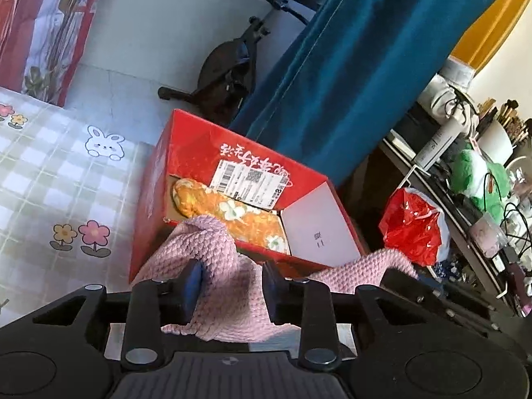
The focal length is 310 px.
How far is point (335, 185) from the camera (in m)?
0.693
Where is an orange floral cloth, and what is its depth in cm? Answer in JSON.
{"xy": [236, 213], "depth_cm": 50.7}
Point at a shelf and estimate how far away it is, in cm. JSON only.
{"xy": [455, 230], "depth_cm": 51.6}
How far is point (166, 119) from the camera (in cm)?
175.3
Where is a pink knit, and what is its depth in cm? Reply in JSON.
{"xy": [214, 286], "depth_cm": 13.9}
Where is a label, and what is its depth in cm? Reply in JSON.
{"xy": [249, 183], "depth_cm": 52.3}
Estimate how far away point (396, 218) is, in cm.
52.5
